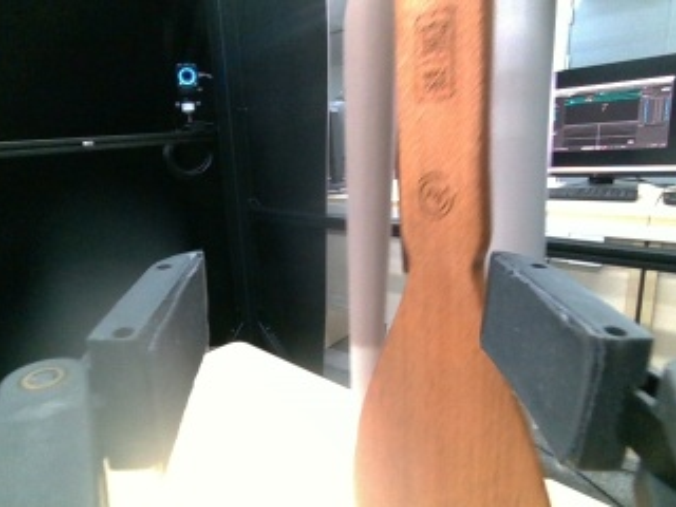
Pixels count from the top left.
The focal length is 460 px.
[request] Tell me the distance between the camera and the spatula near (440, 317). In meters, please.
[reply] 0.14 metres
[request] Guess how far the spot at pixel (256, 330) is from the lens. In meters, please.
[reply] 1.74 metres
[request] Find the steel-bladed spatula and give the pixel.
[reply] I'd need a view that shows the steel-bladed spatula, and this one doesn't.
